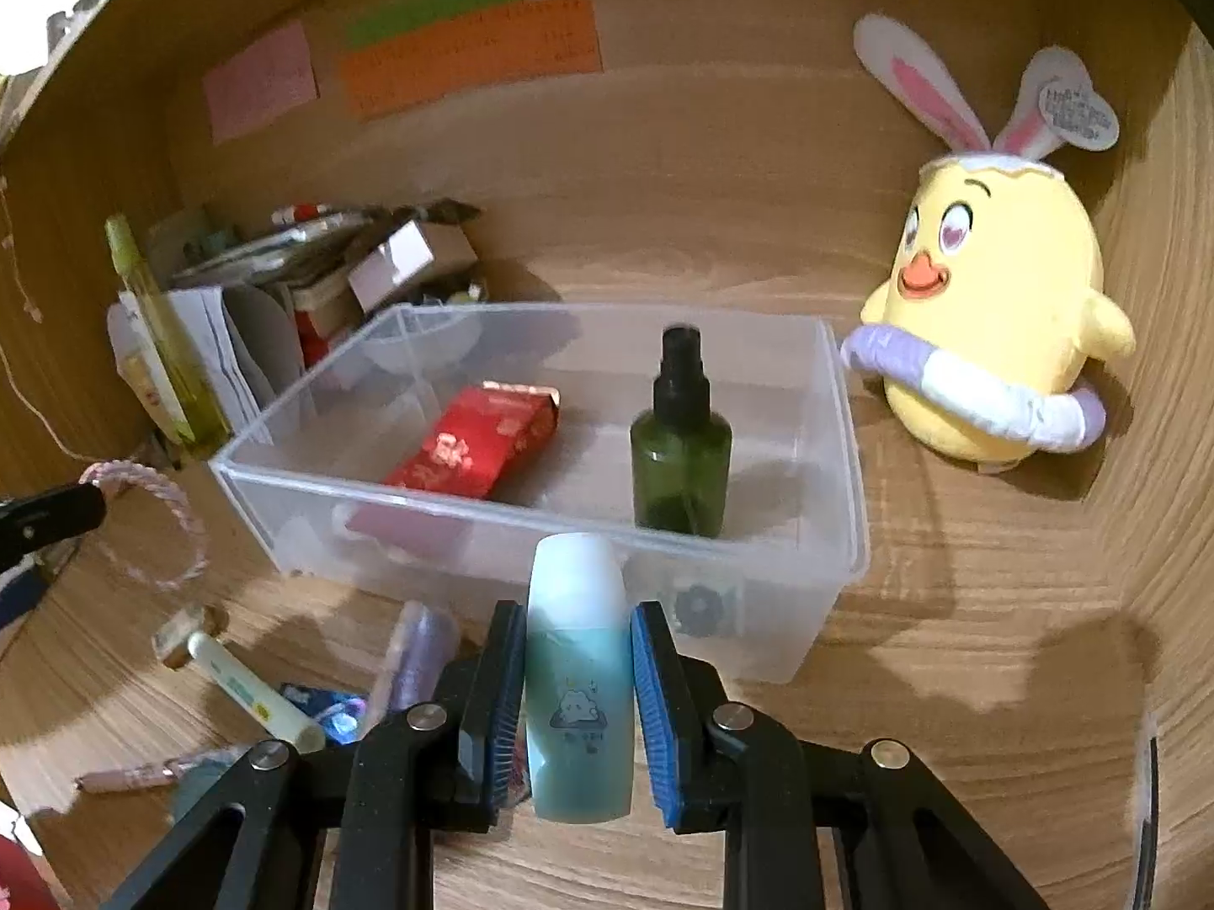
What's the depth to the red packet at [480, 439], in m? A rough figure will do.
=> about 0.27 m
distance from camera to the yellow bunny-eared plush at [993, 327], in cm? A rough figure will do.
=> about 17 cm
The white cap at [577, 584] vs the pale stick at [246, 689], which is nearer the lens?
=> the white cap
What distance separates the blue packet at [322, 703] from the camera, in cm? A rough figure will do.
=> about 18 cm
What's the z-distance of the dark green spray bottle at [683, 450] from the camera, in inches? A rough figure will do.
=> about 8 in
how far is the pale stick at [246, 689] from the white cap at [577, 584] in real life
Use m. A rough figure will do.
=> about 0.16 m
